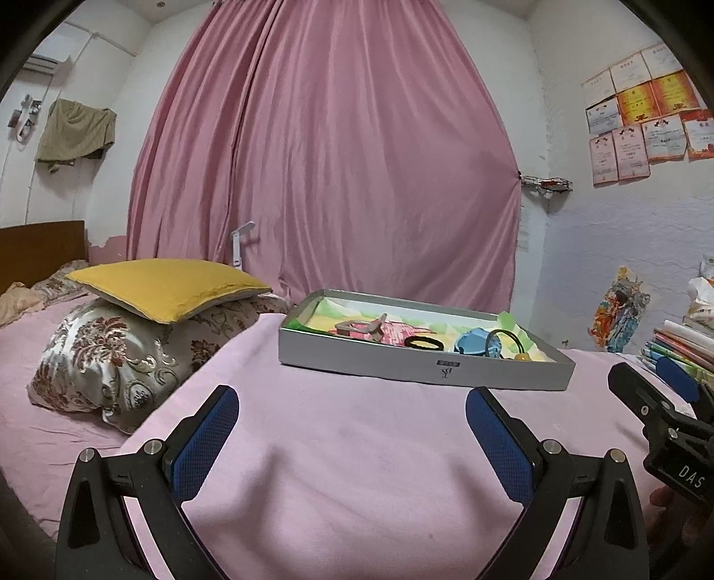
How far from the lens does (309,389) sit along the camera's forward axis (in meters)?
0.226

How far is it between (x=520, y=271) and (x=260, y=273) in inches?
59.10

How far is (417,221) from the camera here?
1.319 meters

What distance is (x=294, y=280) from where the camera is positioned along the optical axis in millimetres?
1470

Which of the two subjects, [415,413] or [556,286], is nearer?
[415,413]

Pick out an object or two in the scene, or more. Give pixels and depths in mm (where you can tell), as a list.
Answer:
- yellow bead (523,357): 266 mm
- silver tray (424,367): 250 mm
- stiff-looking clip (361,329)
- pink bedspread (357,446): 163 mm
- black hair tie (424,344)
- pink blanket (357,468): 144 mm

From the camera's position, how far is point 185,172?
1.318 meters

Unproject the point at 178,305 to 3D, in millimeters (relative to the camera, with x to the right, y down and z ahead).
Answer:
(-327, -11, 441)

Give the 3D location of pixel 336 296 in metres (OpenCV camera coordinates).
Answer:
(-0.029, -0.027, 0.493)

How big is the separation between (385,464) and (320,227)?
136.3cm

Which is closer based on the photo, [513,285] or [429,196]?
[429,196]

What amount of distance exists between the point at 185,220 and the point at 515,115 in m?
2.145

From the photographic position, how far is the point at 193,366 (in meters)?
0.490

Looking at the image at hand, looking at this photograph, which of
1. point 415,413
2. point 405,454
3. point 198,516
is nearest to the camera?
point 198,516

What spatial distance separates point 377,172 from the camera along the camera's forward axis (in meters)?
1.267

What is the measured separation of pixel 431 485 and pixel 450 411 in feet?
0.297

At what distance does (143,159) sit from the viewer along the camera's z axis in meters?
1.235

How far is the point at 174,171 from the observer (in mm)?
1288
